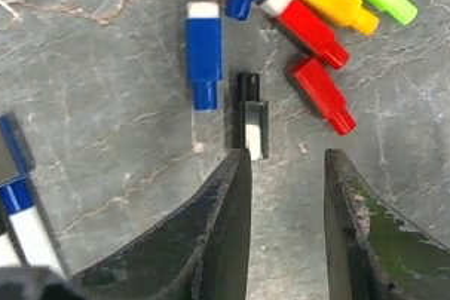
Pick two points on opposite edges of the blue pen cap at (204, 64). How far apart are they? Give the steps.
Physical size: about 4.0 cm
Edges: (202, 2), (206, 108)
Size in the image = sqrt((206 - 202)^2 + (108 - 2)^2) = 106 px
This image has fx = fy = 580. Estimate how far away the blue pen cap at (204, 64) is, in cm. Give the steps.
Distance from the camera = focal length * physical size / size in the image = 580 * 4.0 / 106 = 21.9 cm
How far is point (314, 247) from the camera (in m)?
0.242
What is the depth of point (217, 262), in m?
0.082
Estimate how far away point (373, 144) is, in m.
0.250
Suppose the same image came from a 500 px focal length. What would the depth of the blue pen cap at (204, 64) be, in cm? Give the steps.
Distance from the camera = focal length * physical size / size in the image = 500 * 4.0 / 106 = 18.9 cm
